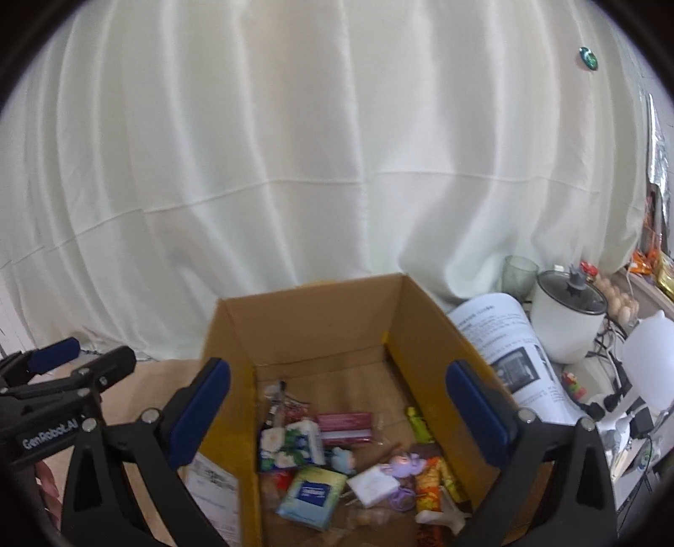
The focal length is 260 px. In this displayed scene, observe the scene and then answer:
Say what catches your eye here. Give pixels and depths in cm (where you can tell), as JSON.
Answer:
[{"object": "white rice cooker", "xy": [568, 319]}, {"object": "white plug", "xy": [373, 484], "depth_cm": 21.3}, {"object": "glass", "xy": [520, 273]}, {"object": "printed booklet", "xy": [505, 336], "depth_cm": 32.8}, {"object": "open cardboard box", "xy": [425, 319], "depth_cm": 28.4}, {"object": "white lamp", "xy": [651, 357]}]

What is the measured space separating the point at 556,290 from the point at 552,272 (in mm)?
82

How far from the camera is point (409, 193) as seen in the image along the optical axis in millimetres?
340

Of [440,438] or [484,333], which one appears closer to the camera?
[440,438]

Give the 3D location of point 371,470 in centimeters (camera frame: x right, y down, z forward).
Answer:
(3.6, 20.3, 22.9)

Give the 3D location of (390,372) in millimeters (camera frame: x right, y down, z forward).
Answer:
(82, 138, 385)

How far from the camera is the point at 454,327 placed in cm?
23.4

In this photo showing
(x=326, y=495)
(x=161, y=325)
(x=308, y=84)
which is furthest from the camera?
(x=161, y=325)

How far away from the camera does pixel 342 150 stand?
26.0 centimetres

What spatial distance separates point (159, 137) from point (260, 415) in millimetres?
400

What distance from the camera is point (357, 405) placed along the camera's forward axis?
1.105ft

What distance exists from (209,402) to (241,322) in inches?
9.51

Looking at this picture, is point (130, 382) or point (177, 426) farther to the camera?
point (130, 382)

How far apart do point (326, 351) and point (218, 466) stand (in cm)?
23.2

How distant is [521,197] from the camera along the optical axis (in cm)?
33.9

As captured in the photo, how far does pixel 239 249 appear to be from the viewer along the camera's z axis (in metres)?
0.348

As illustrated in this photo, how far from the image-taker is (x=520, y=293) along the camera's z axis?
0.417 m

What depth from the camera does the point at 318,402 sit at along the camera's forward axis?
344mm
